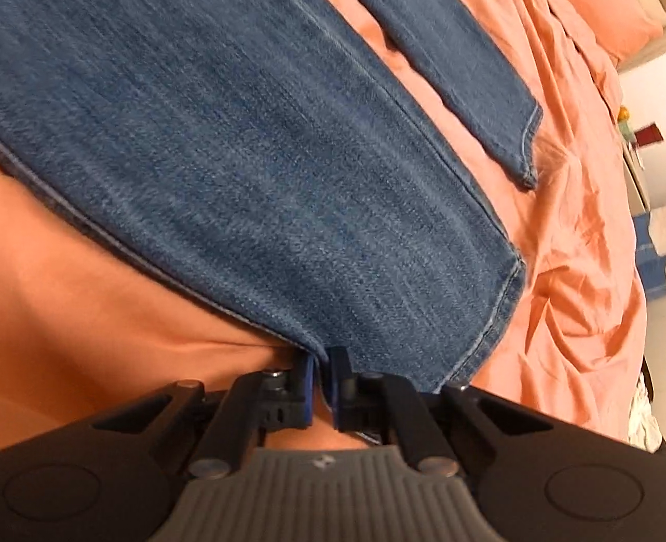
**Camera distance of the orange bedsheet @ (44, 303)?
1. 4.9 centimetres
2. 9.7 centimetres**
2.

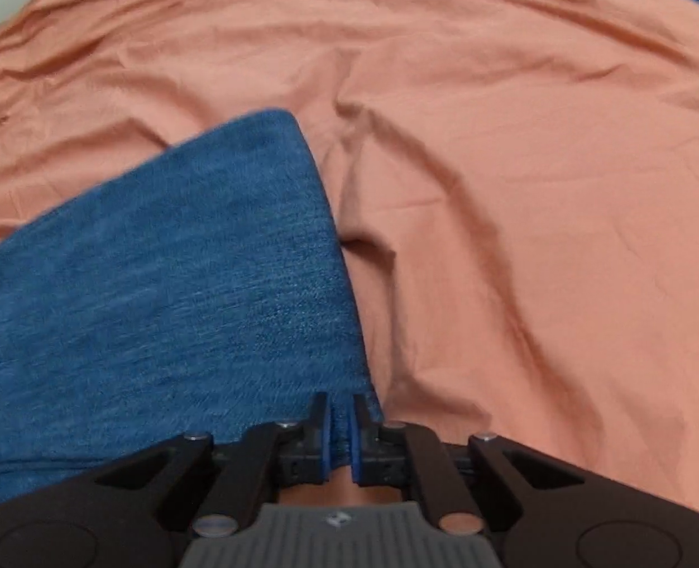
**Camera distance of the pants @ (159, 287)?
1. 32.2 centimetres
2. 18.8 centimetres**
2.

